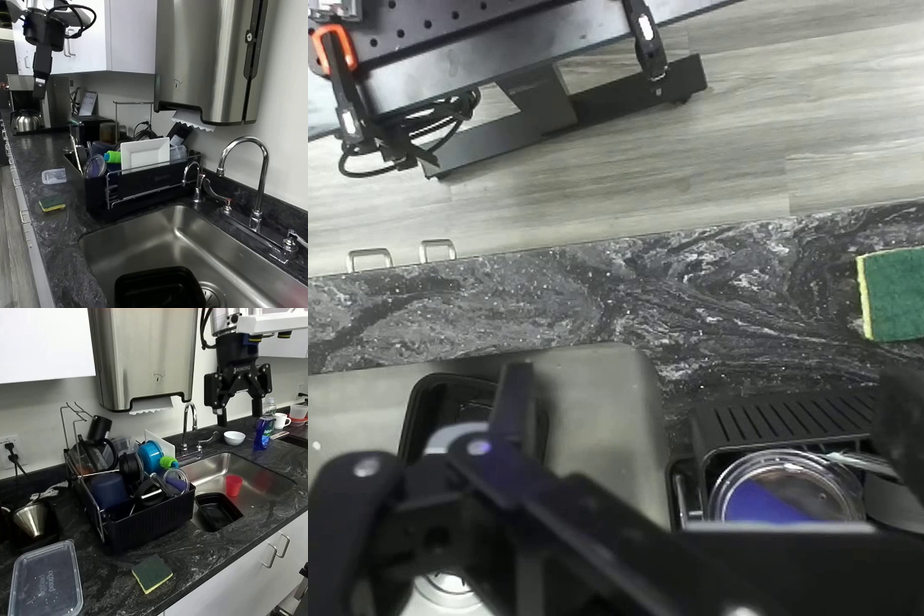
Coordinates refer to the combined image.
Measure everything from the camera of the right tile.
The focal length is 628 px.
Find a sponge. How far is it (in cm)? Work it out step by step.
Location: (917, 291)
Edges: (912, 247), (923, 338)
Span in the image = sqrt((923 - 912)^2 + (338 - 247)^2) = 92 px
Actual span: about 7.3 cm
Distance = focal length * actual span / span in the image = 628 * 7.3 / 92 = 49.8 cm
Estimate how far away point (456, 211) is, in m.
1.474
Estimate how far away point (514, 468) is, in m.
0.108
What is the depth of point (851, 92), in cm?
132.9
